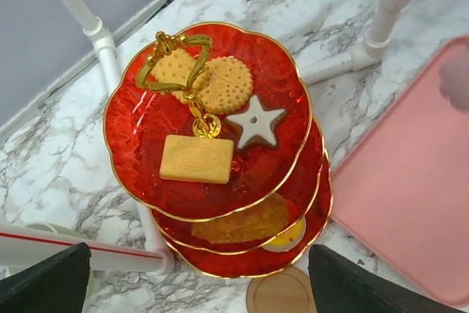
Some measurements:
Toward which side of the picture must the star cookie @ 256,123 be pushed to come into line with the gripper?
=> Left
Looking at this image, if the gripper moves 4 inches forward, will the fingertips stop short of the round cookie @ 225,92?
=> Yep
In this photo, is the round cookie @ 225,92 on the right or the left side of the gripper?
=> Right
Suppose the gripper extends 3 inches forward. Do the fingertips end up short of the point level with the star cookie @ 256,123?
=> Yep
